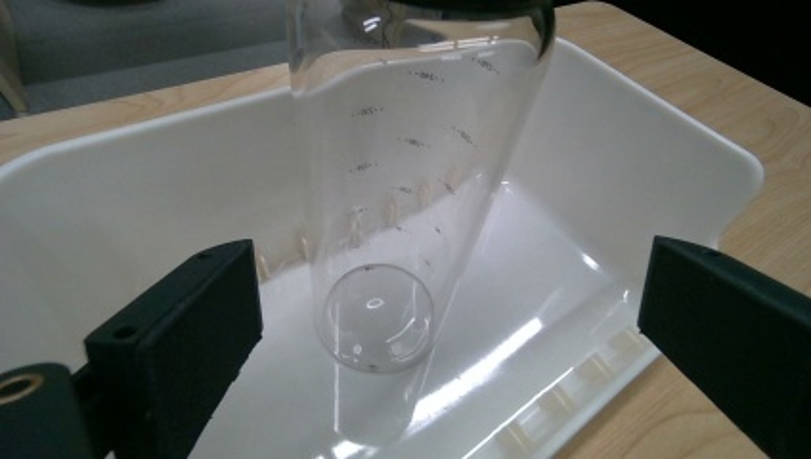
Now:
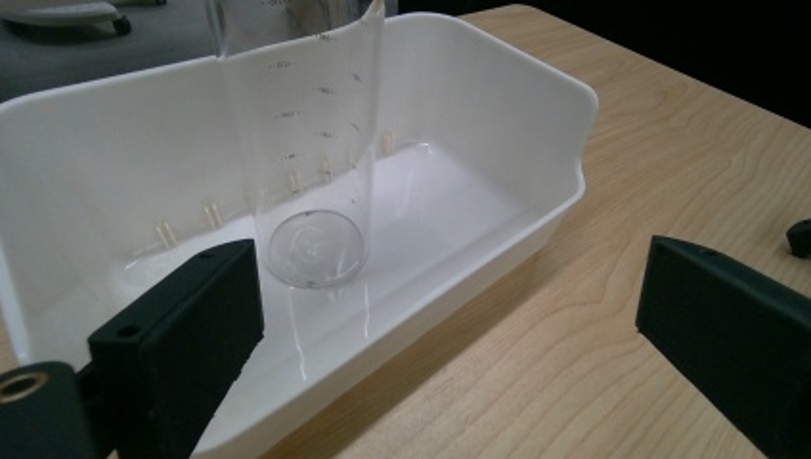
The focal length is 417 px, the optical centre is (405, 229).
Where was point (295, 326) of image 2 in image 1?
[354, 422]
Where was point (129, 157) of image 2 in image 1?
[168, 211]
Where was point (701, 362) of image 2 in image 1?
on the gripper
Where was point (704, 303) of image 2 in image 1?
on the gripper
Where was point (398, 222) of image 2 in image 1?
[473, 284]
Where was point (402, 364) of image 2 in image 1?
out of view
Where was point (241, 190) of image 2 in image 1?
[295, 237]
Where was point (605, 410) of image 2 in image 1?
out of view
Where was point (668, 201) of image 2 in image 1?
[790, 272]
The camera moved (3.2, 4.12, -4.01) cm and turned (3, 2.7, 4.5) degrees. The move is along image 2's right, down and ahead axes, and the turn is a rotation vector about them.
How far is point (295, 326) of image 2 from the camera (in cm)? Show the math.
Match in image 1: (354, 422)
Lens distortion: small
With the camera's turn undone = (354, 422) rotated by (-3, -2.7, -4.5) degrees = (349, 455)
Parallax in y = 455 - 326 = 129 px
Pixels from centre = 455 - 229 = 226 px
Depth = (focal length * move down - pixels from centre * move ahead) / parallax = (417 * 4.12 - 226 * (-4.01)) / 129 = (1718.04 - (-906.26)) / 129 = 2624.3 / 129 = 20.3 cm
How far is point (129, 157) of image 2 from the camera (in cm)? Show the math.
Match in image 1: (168, 211)
Lens distortion: small
With the camera's turn undone = (168, 211) rotated by (-3, -2.7, -4.5) degrees = (141, 253)
Parallax in y = 253 - 157 = 96 px
Pixels from centre = 253 - 229 = 24 px
Depth = (focal length * move down - pixels from centre * move ahead) / parallax = (417 * 4.12 - 24 * (-4.01)) / 96 = (1718.04 - (-96.24)) / 96 = 1814.28 / 96 = 18.9 cm
